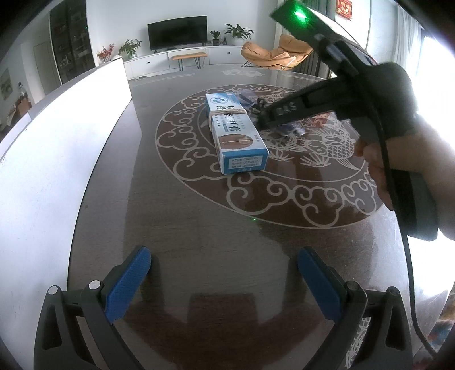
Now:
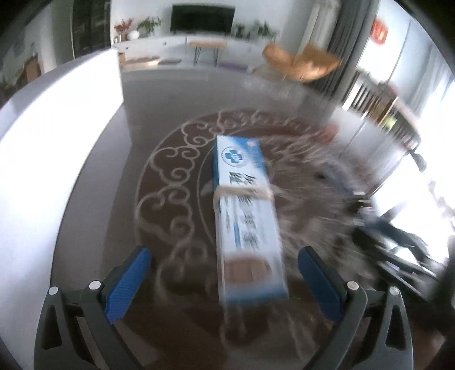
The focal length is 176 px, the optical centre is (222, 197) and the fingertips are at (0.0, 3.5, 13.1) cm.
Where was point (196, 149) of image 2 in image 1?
[194, 109]
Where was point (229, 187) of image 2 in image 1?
[217, 110]
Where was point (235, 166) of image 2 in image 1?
[220, 103]
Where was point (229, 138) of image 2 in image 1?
[214, 94]
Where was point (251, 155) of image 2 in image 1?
[230, 98]
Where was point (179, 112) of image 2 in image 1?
[178, 94]
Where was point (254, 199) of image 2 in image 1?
[235, 114]
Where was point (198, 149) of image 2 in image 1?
[195, 108]
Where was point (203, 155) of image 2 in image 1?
[199, 110]
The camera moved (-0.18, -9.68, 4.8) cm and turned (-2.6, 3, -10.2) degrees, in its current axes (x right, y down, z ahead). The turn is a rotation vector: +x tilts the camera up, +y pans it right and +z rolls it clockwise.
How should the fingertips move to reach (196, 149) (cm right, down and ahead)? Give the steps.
In image 1: (194, 109)
Lens distortion: too large to triangulate
Estimated depth ≈ 17.5 cm
Right of the camera ≈ -2.7 cm
Down from the camera ≈ -4.9 cm
From the fingertips = (right, down, depth) − fingertips = (-2.7, -4.9, 17.5) − (0.0, 3.5, 13.1) = (-2.7, -8.4, 4.4) cm
Would the fingertips close on that exact spot? no
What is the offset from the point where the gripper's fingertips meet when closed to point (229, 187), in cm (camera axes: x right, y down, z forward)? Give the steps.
In image 1: (217, 110)
Lens distortion: too large to triangulate
Estimated depth ≈ 12.4 cm
Right of the camera = (x − centre x) × depth / focal length = (229 − 222) × 12.4 / 176 = 0.5 cm
Down from the camera = (y − centre y) × depth / focal length = (187 − 197) × 12.4 / 176 = -0.7 cm
From the fingertips = (right, down, depth) − fingertips = (0.5, -0.7, 12.4) − (0.0, 3.5, 13.1) = (0.5, -4.2, -0.7) cm
Would the fingertips close on that exact spot? no
